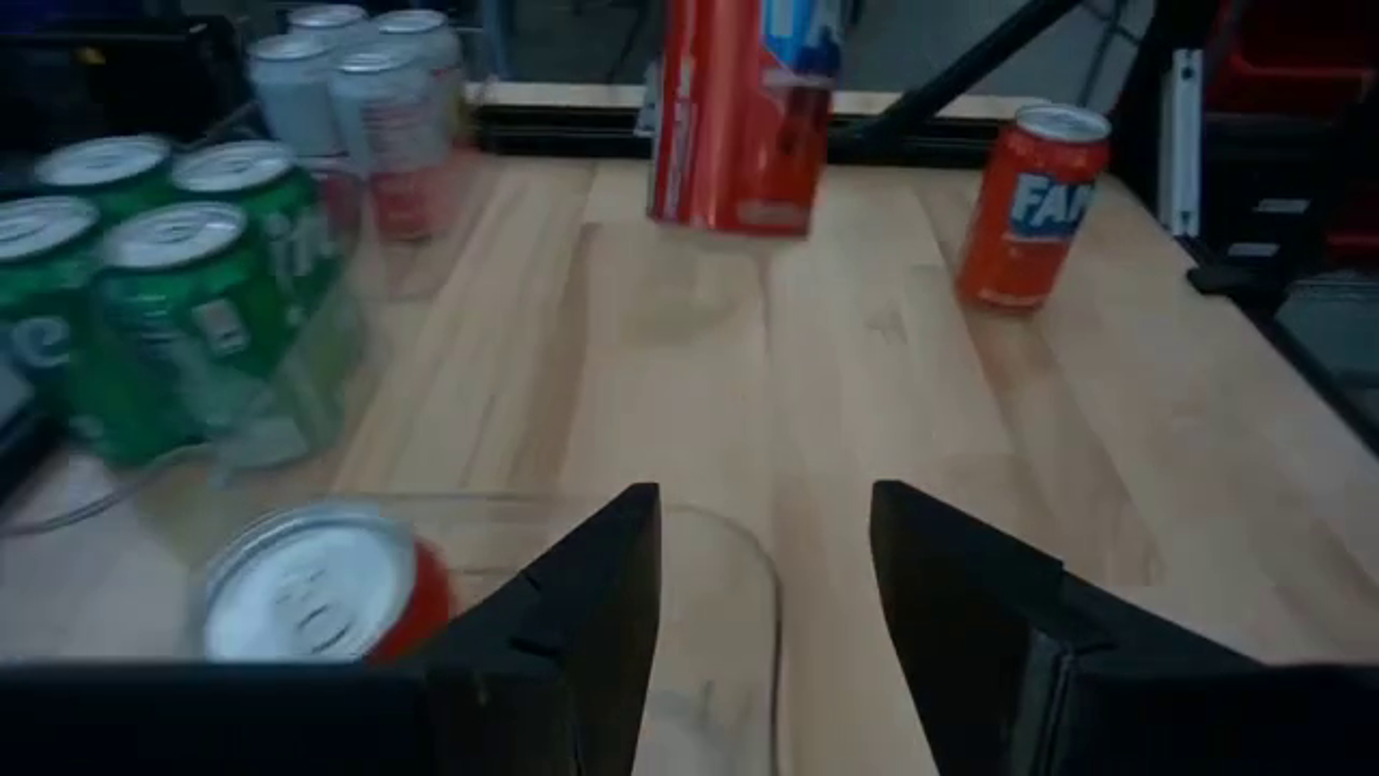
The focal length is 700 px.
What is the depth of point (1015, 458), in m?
0.382
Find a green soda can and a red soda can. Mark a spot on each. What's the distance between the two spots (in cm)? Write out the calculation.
Green soda can: pixel (108, 171), depth ~ 33.5 cm
Red soda can: pixel (755, 50), depth ~ 24.1 cm
Offset in the image plane ~ 30.5 cm
Depth offset = 33.5 - 24.1 = 9.4 cm
Total distance = sqrt(offset in the image plane**2 + depth offset**2) = sqrt(30.5**2 + 9.4**2) = 31.9 cm
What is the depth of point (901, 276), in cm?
51.1
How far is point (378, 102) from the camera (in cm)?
45.6
